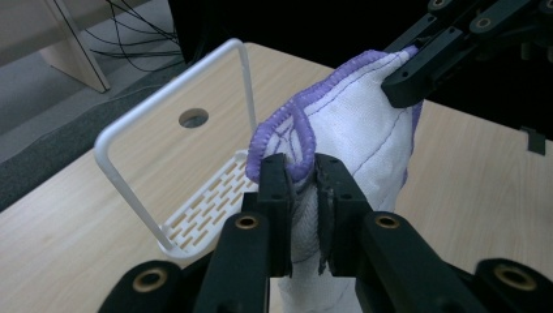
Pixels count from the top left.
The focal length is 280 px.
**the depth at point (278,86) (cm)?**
51.7 cm

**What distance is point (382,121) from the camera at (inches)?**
5.0 in

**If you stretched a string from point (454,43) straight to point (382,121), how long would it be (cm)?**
4.8 cm

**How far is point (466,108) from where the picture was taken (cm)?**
100.3 cm

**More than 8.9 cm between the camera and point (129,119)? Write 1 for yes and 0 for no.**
1

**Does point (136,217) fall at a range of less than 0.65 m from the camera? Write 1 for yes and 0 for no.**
1

